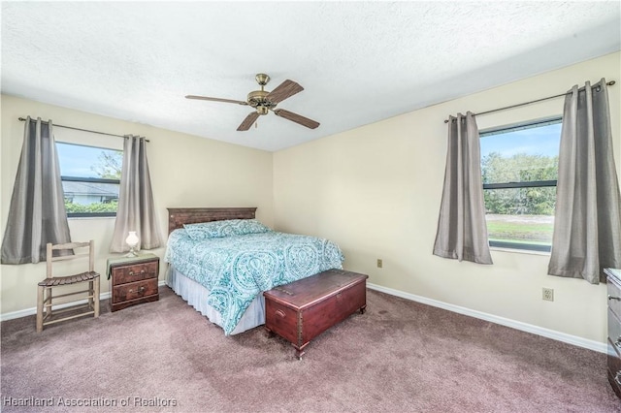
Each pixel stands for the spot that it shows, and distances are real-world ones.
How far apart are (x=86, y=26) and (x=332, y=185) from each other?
3326mm

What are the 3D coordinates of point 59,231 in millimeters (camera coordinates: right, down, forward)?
(-3063, 302, 2887)

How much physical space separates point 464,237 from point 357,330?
5.22ft

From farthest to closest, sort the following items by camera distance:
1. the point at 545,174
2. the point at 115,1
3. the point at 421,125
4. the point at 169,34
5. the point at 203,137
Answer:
the point at 203,137 → the point at 421,125 → the point at 545,174 → the point at 169,34 → the point at 115,1

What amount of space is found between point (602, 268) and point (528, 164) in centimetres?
110

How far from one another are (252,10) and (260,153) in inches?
146

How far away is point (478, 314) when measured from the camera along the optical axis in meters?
2.66

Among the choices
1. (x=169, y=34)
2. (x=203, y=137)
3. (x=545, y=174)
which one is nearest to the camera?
(x=169, y=34)

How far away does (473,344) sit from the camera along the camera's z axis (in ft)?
7.13

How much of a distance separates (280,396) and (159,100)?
322 cm

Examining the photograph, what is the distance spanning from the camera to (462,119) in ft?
8.93

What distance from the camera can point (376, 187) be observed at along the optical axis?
3.57 m

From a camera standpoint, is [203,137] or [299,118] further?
[203,137]

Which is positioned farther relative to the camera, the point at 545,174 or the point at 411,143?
the point at 411,143

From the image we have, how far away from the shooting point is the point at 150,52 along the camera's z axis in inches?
76.4

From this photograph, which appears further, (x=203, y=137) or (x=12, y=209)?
(x=203, y=137)

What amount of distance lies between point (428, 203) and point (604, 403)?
6.75 ft

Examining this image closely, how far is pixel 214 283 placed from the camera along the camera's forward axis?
2418 millimetres

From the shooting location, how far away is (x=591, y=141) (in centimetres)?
198

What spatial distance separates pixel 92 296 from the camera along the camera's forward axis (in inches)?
110

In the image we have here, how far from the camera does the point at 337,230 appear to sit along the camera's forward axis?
4.13 m

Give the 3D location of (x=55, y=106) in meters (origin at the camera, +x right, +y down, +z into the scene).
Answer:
(-3.18, -1.25, 2.95)

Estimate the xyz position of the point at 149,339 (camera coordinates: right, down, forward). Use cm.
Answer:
(-153, 128, 226)
